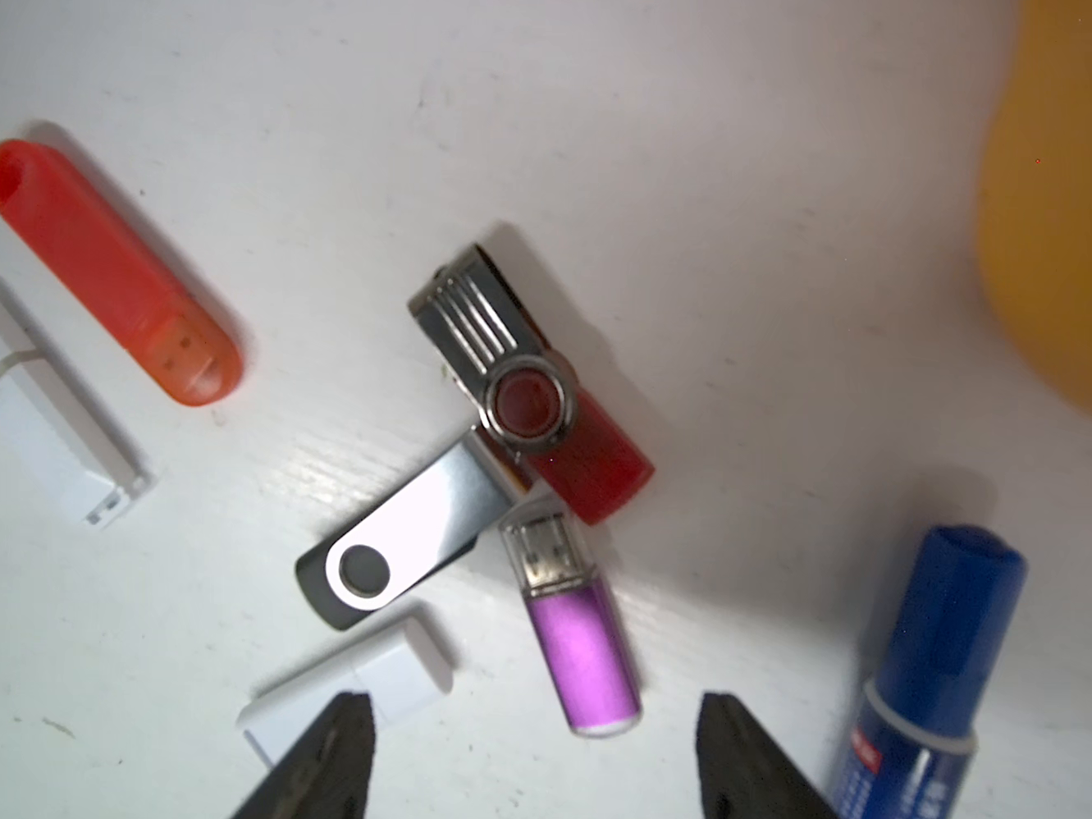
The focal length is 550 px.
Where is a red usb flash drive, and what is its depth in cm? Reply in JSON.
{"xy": [46, 199], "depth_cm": 11.6}
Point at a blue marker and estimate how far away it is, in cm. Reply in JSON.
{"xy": [910, 743], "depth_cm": 10.4}
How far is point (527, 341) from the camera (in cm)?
10.4
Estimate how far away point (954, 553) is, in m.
0.101
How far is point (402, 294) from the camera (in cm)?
11.7
